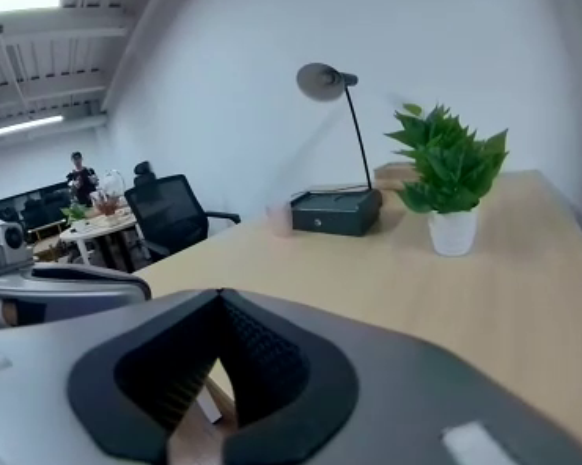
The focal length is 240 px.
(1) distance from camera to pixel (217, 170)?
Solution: 1680 mm
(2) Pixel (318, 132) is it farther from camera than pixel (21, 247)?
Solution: yes
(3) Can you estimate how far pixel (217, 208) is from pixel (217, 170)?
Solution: 337 mm
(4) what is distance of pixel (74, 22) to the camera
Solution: 1012 mm
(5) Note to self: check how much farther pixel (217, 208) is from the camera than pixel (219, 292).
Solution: 1769 mm
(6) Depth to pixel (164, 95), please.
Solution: 1712 mm
